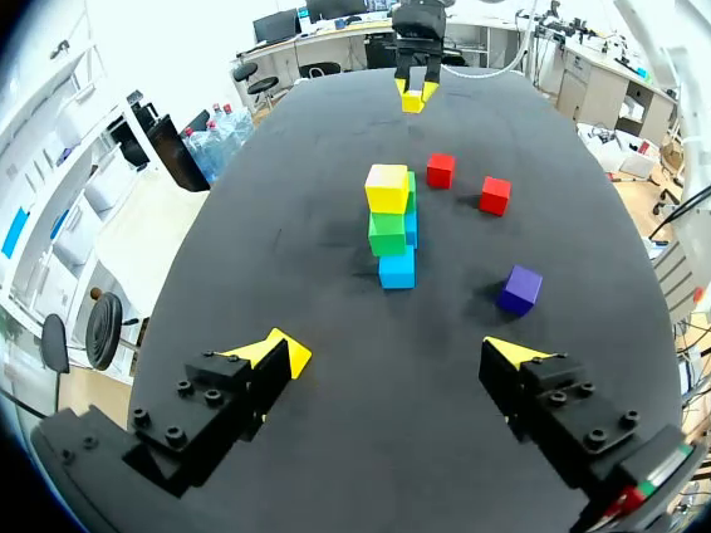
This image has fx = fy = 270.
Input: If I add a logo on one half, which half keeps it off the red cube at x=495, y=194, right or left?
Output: Left
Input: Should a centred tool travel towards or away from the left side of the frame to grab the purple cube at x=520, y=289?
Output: Away from
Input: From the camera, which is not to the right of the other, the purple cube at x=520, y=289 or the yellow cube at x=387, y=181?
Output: The yellow cube
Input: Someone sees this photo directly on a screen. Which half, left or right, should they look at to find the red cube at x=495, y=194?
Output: Right
